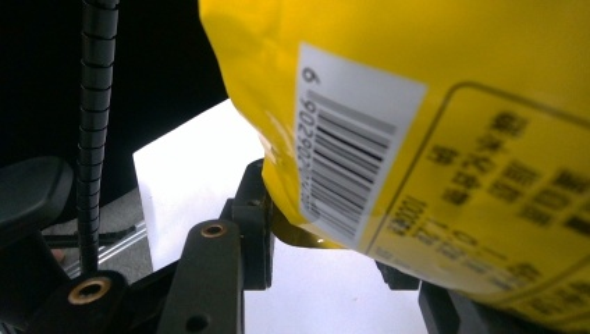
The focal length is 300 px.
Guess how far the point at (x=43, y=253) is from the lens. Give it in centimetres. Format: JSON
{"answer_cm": 25.7}
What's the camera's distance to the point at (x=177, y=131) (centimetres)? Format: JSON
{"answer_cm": 39.5}
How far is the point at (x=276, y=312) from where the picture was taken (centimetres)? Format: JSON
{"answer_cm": 20.5}
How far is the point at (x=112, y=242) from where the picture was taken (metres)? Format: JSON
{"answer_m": 1.289}
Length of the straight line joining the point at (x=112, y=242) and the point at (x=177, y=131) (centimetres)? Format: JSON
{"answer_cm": 115.5}
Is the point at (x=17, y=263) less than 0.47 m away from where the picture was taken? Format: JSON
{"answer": true}
